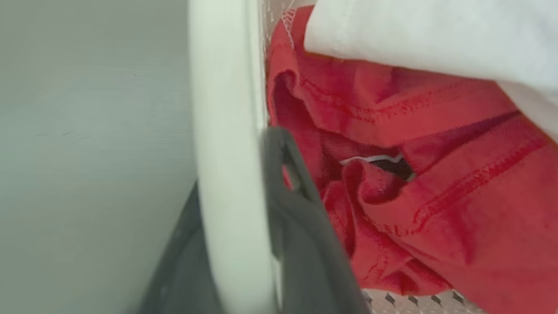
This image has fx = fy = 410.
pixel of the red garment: (448,225)
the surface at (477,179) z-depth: 15.9 cm
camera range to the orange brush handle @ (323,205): not visible
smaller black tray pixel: not found
